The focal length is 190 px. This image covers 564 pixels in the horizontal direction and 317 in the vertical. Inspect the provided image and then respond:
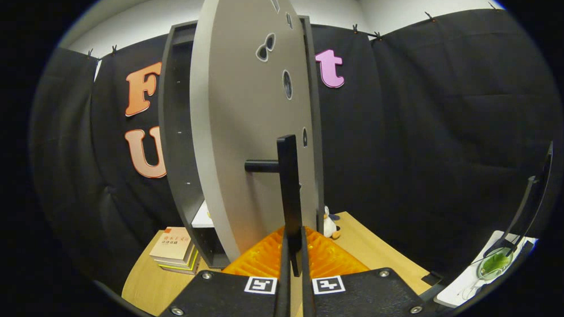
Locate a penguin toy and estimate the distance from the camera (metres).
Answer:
(331,222), 0.716 metres

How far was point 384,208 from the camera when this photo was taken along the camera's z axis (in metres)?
1.083

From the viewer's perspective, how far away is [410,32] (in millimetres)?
632

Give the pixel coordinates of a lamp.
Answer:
(523,212)

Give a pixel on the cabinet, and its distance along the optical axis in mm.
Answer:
[178,137], 441 mm

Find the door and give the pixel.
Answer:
[244,126]

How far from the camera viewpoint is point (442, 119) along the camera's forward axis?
2.187 ft

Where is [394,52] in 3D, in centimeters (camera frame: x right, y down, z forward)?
(69.4, -76.2, 82.5)

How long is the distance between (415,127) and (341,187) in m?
0.596

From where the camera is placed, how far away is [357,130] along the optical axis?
0.986 metres

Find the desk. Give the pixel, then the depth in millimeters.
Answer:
(375, 251), 559 millimeters

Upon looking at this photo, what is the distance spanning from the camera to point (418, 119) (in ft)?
2.681

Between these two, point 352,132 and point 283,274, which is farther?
point 352,132

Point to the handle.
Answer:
(290, 189)

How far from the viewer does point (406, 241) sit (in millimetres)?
925

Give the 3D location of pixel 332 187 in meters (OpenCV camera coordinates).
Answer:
(0.283, 0.193, 1.018)

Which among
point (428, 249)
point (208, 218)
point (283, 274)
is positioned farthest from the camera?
point (428, 249)

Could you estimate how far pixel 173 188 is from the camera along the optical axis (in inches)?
15.06

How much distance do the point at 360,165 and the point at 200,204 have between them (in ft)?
2.857

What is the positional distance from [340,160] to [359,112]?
1.101 feet

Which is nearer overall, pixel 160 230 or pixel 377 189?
pixel 160 230

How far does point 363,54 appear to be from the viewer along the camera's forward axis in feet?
3.016

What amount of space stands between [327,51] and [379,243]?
1.149m
